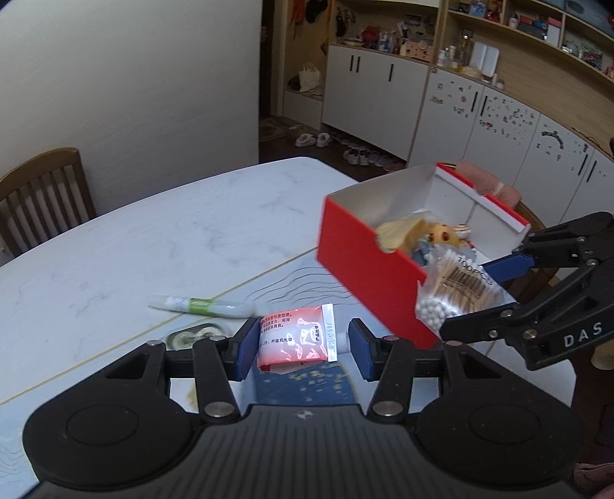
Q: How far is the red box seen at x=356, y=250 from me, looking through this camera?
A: 33.3 cm
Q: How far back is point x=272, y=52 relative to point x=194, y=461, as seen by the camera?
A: 243.3 cm
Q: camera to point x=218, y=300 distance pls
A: 33.2 cm
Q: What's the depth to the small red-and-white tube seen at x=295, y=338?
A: 13.1 cm
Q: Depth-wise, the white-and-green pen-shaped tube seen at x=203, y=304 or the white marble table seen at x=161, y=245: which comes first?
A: The white-and-green pen-shaped tube
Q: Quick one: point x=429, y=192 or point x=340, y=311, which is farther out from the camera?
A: Point x=429, y=192
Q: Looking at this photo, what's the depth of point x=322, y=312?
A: 13.7 cm
